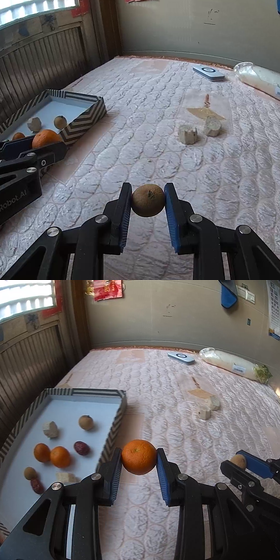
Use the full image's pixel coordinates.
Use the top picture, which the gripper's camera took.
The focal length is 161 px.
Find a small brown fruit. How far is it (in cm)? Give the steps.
Pixel: (148, 204)
Opposite edges: (148, 183), (148, 217)
Size in pixels = 217 - 183 = 34 px
Real size ≈ 2.3 cm
Depth = focal length · real size / size in pixels = 161 · 2.3 / 34 = 10.9 cm
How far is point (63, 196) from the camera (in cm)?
18.1
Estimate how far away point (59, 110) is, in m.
0.333
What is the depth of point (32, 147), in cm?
14.0
